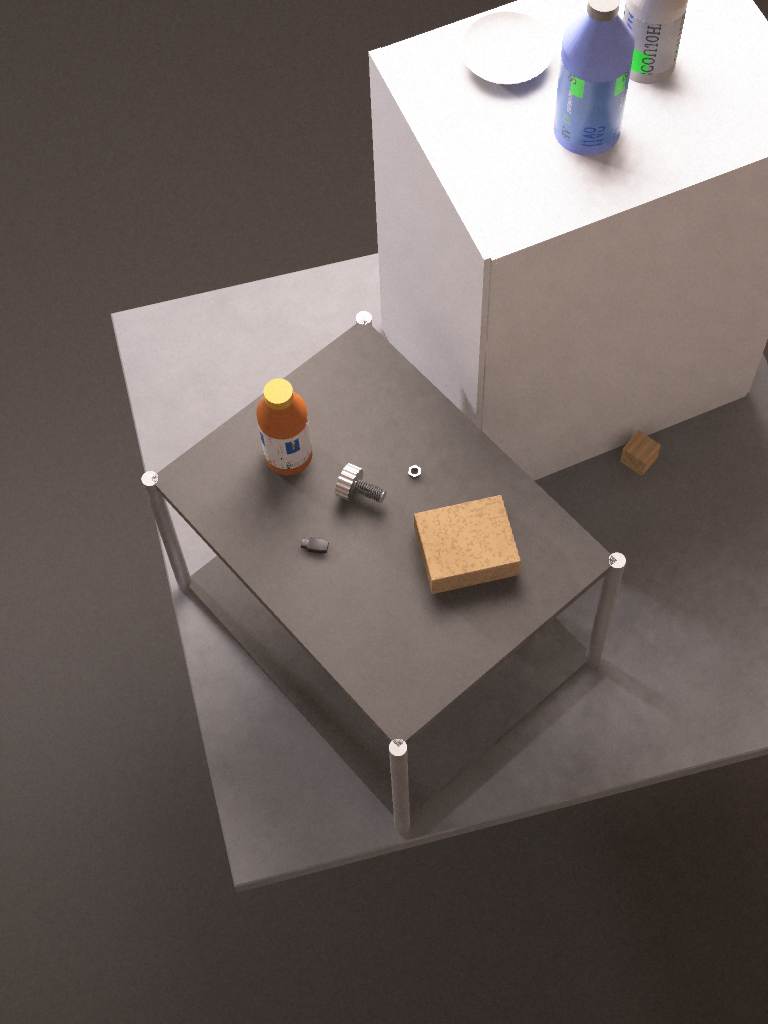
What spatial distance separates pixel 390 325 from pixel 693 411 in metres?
0.415

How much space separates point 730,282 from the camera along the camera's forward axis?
1872 millimetres

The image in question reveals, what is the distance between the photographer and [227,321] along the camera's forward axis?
2240 millimetres

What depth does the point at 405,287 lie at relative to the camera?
2.001 meters

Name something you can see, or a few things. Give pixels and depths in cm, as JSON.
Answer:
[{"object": "box", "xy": [467, 544], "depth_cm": 171.7}, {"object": "bottle", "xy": [284, 428], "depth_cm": 171.0}]

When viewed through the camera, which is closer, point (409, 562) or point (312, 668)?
point (409, 562)

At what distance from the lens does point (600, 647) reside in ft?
6.391

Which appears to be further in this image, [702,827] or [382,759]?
[702,827]

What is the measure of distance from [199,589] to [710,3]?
916 millimetres

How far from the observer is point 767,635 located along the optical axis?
2.017m

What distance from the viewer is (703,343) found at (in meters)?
1.979

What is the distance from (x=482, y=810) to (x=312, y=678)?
0.854ft

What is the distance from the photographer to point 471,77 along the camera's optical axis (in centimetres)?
172.5

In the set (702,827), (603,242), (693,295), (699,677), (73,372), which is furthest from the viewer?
(73,372)

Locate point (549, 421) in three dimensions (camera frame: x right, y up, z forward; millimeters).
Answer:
(202, 110, 1989)

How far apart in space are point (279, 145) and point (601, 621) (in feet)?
6.430

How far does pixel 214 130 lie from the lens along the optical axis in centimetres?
356.1

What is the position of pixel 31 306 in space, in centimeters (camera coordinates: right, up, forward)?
(-72.8, 42.4, 337.0)
